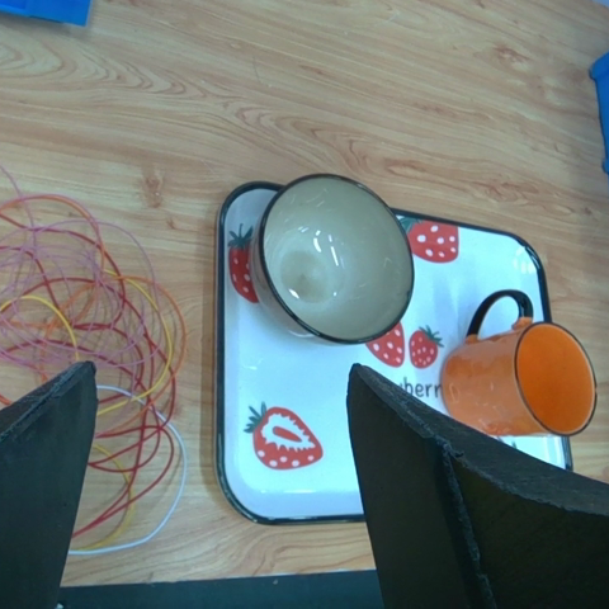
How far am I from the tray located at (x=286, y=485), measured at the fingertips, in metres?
Measured at the fingertips, my distance to the tray is 0.290 m.
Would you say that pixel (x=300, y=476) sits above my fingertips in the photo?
No.
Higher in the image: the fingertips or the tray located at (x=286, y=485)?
In the image, the fingertips appear higher than the tray located at (x=286, y=485).
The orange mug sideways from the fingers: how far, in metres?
Centering the tool tip on the orange mug calls for a sideways translation of 0.209 m right.
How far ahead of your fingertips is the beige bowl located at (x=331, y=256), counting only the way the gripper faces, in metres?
The forward distance from the fingertips along the approach axis to the beige bowl is 0.245 m.
